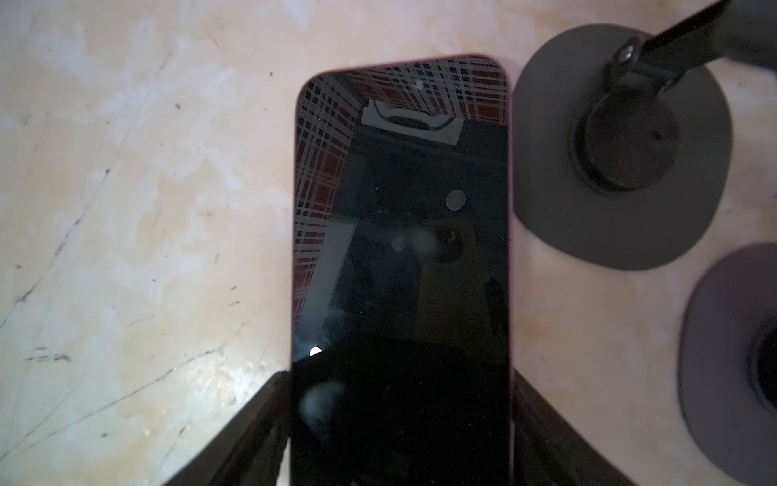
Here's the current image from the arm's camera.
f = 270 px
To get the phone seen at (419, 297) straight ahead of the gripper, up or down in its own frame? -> Up
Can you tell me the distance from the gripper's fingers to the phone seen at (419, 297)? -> Around 3 centimetres
